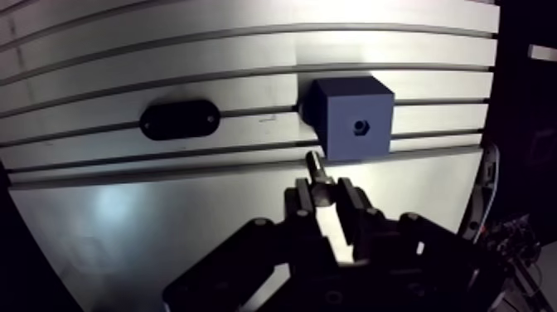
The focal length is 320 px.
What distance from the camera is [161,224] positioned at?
46.2 cm

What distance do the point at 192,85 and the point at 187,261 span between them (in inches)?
11.71

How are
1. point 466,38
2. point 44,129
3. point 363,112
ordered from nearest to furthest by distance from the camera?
point 363,112 → point 466,38 → point 44,129

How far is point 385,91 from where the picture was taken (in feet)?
1.05

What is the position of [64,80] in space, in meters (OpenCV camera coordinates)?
(-0.269, -0.105, 0.352)

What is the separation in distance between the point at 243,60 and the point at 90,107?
0.21m

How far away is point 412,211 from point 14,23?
661 millimetres

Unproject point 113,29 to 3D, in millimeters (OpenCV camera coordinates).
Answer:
(-183, -155, 327)

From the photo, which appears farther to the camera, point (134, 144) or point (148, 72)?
point (134, 144)

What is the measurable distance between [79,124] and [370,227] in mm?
407

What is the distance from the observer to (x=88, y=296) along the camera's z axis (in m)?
0.56

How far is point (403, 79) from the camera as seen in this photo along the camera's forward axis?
374 mm

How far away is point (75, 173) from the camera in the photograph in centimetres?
42.4

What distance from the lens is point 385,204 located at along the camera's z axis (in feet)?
1.52

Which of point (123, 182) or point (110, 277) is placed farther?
point (110, 277)

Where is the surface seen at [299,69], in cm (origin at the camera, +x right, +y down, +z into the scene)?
(4.0, -10.9, 37.5)

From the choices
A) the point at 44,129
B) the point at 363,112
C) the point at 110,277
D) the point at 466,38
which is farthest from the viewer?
the point at 110,277

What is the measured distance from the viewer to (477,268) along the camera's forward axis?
9.3 centimetres

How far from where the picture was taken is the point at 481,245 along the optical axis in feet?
5.81

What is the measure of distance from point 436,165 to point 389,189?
8.2 cm

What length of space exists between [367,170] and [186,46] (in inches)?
11.36

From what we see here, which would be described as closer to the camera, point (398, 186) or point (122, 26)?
point (122, 26)

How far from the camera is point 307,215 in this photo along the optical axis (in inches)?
5.28
